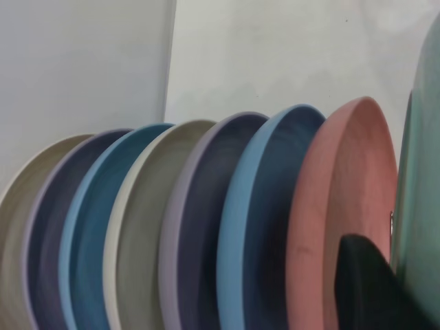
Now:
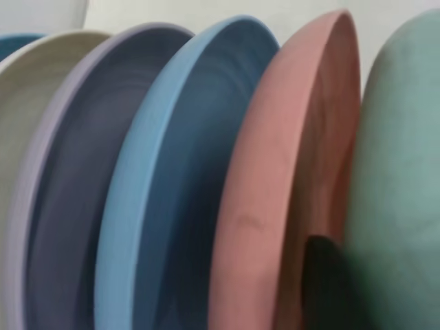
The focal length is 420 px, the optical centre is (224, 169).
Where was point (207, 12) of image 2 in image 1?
[265, 70]
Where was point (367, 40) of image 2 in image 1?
[402, 81]
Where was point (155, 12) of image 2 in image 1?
[223, 75]
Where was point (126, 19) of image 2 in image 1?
[201, 83]
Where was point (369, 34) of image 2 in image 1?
[403, 75]
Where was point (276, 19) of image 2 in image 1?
[322, 71]
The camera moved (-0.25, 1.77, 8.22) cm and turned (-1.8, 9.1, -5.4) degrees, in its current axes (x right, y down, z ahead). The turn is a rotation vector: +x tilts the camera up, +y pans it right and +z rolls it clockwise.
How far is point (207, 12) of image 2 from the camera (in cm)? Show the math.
Match in image 1: (265, 70)
Lens distortion: small
With the camera's turn undone = (265, 70) rotated by (1.8, -9.1, 5.4) degrees = (208, 58)
Shift in y = 58 - 12 = 46 px
Pixels from centre = 58 - 169 = -111 px
Depth = (focal length × move down - pixels from centre × move ahead) / shift = (420 × 1.77 - (-111) × 8.22) / 46 = (743.4 - (-912.42)) / 46 = 1655.82 / 46 = 36.0 cm
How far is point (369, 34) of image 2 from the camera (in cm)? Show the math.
Match in image 1: (403, 75)
Lens distortion: small
With the camera's turn undone = (403, 75) rotated by (1.8, -9.1, 5.4) degrees = (338, 80)
Shift in y = 80 - 34 = 46 px
Pixels from centre = 80 - 169 = -89 px
Depth = (focal length × move down - pixels from centre × move ahead) / shift = (420 × 1.77 - (-89) × 8.22) / 46 = (743.4 - (-731.58)) / 46 = 1474.98 / 46 = 32.1 cm
